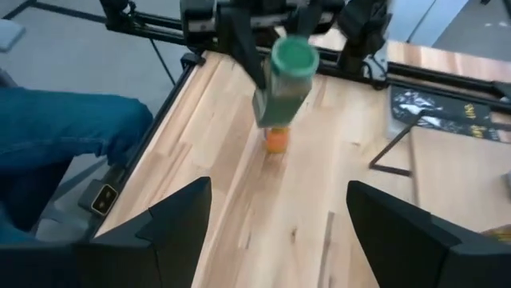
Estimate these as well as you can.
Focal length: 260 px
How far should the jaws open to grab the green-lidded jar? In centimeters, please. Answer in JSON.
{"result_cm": 4}
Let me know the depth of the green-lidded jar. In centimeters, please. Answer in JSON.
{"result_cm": 22}
